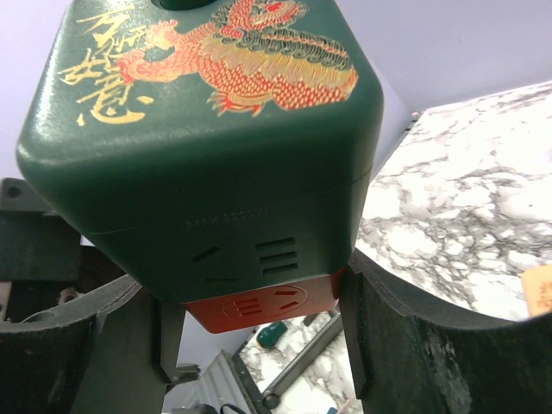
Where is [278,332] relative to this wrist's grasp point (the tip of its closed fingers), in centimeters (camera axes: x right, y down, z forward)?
(0.6, 20.9, 47.7)

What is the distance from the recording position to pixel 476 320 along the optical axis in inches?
2.59

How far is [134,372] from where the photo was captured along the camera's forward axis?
0.09m

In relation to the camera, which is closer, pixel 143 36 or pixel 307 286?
pixel 143 36

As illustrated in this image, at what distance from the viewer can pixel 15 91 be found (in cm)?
54.7

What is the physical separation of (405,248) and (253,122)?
54.9cm

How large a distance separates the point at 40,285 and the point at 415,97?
0.84m

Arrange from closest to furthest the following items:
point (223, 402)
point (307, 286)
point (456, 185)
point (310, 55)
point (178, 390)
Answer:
point (310, 55) < point (307, 286) < point (456, 185) < point (223, 402) < point (178, 390)

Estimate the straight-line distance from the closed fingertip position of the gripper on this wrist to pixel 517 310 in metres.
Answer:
0.36

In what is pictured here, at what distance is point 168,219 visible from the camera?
0.212 ft

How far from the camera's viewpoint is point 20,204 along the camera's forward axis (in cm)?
20.3

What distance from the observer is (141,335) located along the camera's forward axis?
9.1 centimetres

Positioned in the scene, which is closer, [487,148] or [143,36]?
[143,36]

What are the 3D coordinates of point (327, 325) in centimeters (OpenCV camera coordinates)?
(7.7, 18.3, 53.1)

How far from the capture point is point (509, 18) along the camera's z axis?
54.0 centimetres

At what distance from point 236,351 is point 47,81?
751mm

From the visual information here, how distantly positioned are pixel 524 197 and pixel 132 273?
0.53 metres

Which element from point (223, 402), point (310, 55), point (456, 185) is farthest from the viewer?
point (223, 402)

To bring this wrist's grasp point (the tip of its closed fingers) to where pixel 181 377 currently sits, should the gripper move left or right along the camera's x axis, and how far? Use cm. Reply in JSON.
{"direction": "left", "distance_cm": 4.3}

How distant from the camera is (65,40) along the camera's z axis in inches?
2.77

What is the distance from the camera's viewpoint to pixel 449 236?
506 mm

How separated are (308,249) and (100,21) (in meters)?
0.07

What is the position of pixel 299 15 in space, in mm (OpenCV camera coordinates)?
(4, -40, 69)

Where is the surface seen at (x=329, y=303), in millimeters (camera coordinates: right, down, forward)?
(20, 37, 134)

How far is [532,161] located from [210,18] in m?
0.56

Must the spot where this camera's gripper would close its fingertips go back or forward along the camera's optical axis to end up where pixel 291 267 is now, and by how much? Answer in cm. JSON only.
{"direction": "back", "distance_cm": 5.8}

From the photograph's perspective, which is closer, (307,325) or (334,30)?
(334,30)
